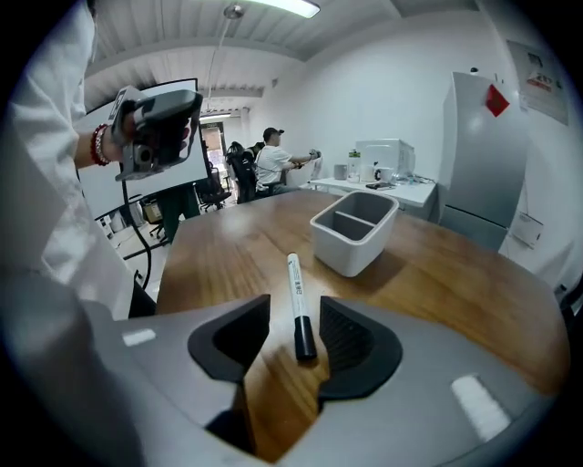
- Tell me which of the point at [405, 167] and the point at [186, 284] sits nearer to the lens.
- The point at [186, 284].
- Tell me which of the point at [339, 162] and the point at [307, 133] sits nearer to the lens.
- The point at [339, 162].
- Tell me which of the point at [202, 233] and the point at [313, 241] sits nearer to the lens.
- The point at [313, 241].
